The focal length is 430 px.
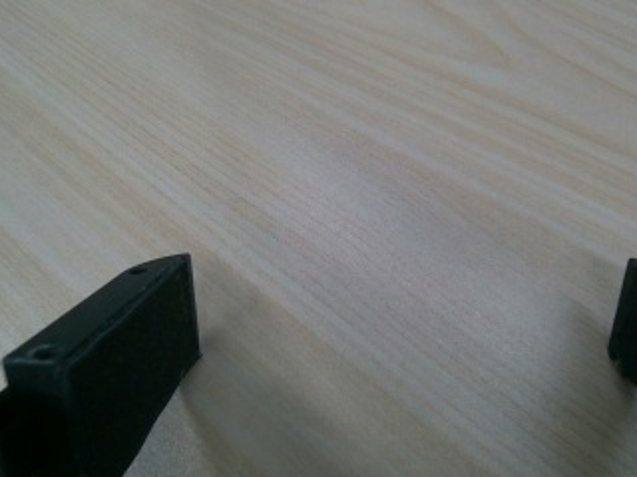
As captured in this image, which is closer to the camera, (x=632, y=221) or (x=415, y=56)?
(x=632, y=221)

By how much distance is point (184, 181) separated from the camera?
0.411 feet

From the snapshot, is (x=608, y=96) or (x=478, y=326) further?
(x=608, y=96)

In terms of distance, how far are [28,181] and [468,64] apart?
5.39 inches

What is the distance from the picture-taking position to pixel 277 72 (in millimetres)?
141

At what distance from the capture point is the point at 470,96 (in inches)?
5.11

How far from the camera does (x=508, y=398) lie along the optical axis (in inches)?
3.63

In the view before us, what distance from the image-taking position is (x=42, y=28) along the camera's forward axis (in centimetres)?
16.1

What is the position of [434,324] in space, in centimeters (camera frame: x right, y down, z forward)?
(2.8, 2.1, 10.1)

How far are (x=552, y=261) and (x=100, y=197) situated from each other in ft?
0.401

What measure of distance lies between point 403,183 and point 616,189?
0.059 metres

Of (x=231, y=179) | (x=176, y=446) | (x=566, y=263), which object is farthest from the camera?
(x=231, y=179)

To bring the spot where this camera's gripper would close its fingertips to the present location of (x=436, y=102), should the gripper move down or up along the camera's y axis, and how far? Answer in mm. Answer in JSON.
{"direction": "up", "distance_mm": 48}

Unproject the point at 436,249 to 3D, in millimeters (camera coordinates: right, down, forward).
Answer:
(31, 3, 109)

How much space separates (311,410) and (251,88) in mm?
98

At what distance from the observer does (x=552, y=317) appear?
9.8 centimetres

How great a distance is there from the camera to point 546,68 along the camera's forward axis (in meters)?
0.132

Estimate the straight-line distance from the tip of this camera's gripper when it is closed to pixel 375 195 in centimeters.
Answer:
2.0

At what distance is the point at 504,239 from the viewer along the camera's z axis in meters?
0.108

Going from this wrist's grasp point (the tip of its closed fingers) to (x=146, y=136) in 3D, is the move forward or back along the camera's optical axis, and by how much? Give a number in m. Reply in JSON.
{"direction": "forward", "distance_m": 0.023}

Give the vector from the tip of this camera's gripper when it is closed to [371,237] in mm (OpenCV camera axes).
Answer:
(-6, -7, 1)

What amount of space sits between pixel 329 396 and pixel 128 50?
131 mm

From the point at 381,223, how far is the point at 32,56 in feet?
0.435

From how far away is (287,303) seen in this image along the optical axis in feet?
0.351

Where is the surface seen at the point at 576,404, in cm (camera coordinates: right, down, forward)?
(5.7, 3.7, 9.0)

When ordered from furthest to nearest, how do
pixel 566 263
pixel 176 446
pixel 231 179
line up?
1. pixel 231 179
2. pixel 566 263
3. pixel 176 446
